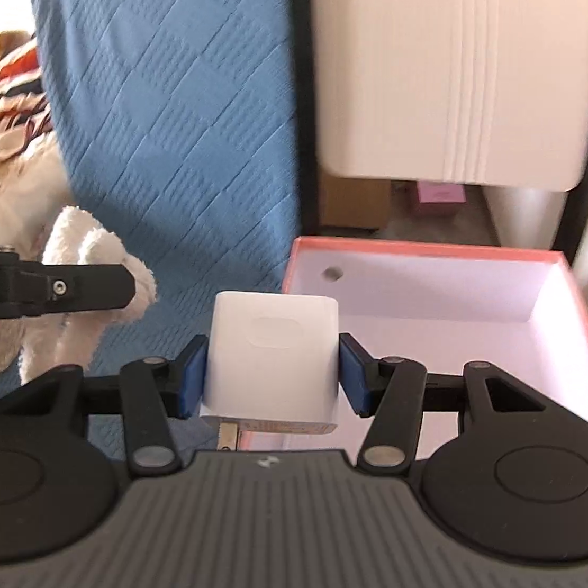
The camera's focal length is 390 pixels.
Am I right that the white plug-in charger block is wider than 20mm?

yes

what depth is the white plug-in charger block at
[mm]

113mm

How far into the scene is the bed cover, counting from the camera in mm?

365mm

